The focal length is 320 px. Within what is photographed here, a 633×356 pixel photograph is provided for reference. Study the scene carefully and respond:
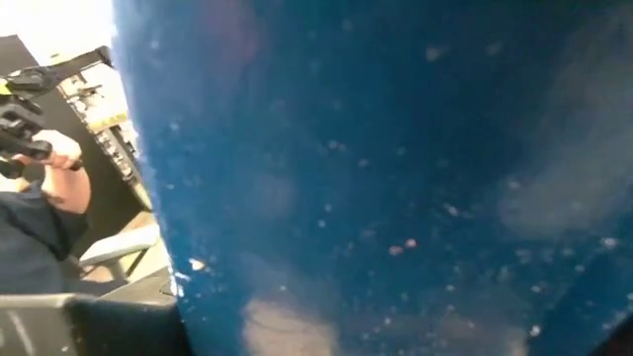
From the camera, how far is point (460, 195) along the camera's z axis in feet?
0.16

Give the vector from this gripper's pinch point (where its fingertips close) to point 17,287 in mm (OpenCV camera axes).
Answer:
(-623, 201, 531)

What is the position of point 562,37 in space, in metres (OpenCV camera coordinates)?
(0.031, -0.018, 0.040)

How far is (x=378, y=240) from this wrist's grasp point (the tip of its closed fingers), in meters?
0.06

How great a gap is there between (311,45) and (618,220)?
0.05 metres

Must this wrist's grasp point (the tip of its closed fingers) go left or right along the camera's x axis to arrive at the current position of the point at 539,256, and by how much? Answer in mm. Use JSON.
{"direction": "right", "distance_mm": 24}

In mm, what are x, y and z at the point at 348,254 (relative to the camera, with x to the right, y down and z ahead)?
(5, 13, 53)

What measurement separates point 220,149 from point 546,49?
4.7 cm

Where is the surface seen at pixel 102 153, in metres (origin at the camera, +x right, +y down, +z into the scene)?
(-2.112, -0.246, 3.070)

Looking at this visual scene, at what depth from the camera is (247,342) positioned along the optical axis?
0.06 meters

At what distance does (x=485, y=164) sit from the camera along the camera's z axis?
0.05 metres

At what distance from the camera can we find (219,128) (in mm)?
49

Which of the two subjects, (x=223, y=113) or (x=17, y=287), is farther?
(x=17, y=287)

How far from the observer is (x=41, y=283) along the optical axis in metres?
0.69

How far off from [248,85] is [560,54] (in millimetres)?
42

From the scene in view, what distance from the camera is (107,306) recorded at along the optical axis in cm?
4.3

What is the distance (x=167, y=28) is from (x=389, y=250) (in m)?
0.05

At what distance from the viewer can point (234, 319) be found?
61 millimetres

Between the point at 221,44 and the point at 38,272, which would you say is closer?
the point at 221,44

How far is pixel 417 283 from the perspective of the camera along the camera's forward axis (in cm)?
5.4

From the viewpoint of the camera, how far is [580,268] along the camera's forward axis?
0.05 meters

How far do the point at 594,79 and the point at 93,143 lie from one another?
369.8 cm

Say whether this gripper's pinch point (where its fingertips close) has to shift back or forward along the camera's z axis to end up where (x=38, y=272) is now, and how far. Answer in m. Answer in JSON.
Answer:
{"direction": "forward", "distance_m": 0.589}
